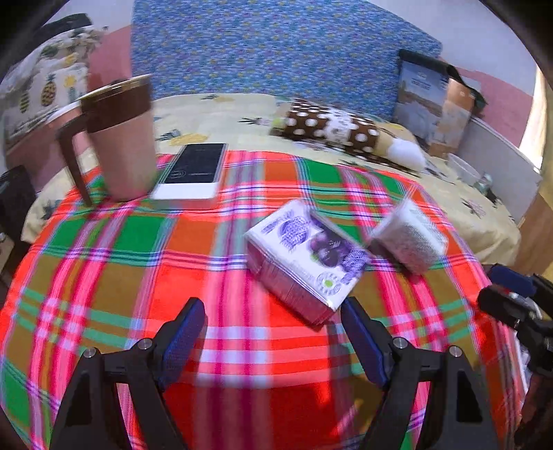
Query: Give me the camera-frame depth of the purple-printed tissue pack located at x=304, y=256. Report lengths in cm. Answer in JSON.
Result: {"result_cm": 11.9}
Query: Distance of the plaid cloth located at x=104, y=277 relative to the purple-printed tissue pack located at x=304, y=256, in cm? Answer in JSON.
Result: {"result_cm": 15.3}
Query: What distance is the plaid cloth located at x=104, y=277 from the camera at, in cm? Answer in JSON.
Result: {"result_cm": 12.7}
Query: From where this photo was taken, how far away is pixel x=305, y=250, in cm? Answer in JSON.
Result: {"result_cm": 12.2}
